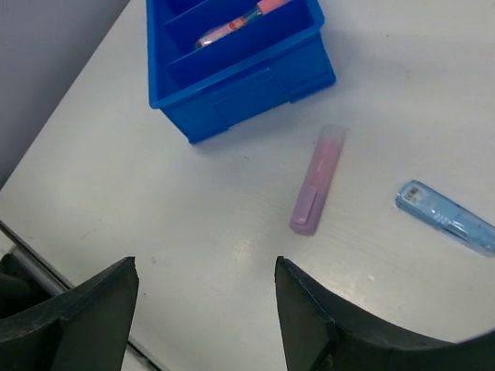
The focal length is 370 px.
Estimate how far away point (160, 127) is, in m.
0.51
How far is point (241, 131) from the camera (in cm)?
44.1
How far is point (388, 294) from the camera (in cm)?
29.9
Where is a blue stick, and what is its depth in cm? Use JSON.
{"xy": [449, 218], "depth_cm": 28.9}
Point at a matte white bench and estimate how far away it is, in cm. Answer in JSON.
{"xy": [192, 213], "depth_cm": 42.5}
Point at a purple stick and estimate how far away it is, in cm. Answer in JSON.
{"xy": [319, 178], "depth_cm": 35.5}
